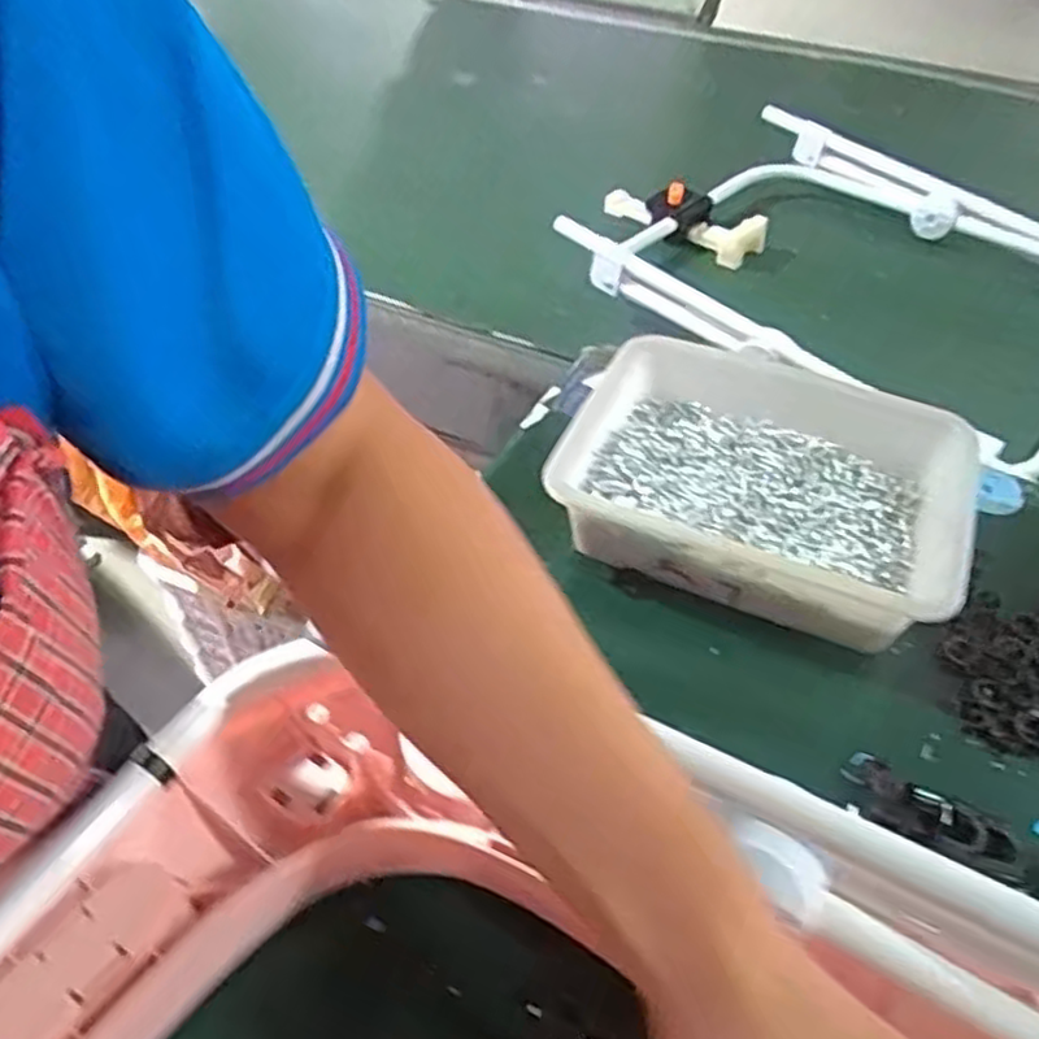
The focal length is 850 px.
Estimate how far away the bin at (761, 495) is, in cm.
53.6
